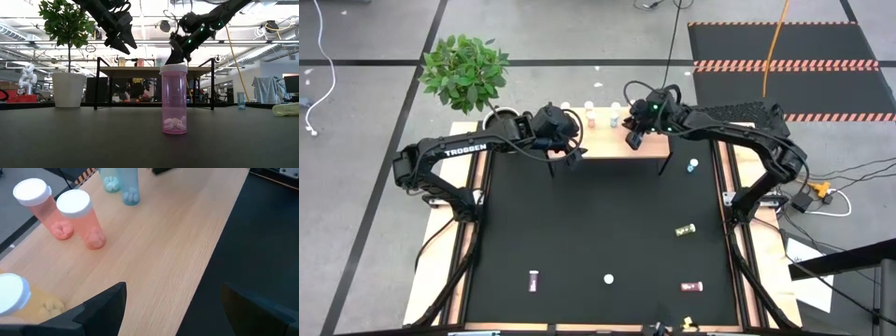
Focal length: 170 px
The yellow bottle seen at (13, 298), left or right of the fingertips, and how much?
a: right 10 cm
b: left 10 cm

b

